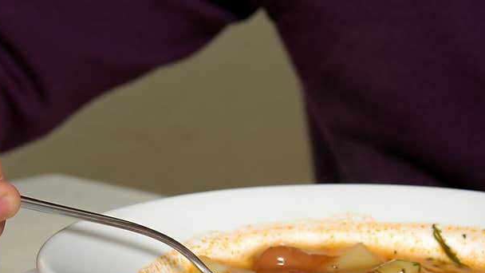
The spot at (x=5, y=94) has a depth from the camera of 77.0 centimeters.
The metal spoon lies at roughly 50.3 centimeters from the camera.
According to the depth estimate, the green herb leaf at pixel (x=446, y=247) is 55.9 centimeters from the camera.
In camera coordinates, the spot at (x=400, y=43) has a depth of 74.7 centimeters.
